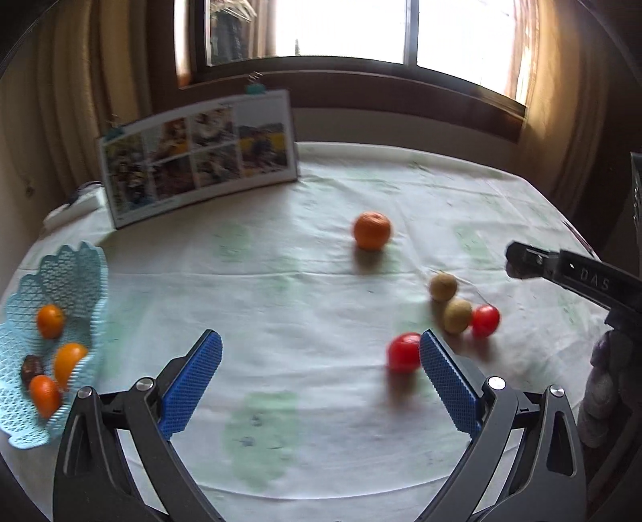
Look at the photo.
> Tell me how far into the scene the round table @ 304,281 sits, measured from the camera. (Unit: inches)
approx. 8.3 inches
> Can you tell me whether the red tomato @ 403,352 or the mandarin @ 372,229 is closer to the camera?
the red tomato
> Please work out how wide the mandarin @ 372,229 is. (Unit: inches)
approx. 1.5 inches
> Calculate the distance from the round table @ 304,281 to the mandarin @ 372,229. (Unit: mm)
approx. 79 millimetres
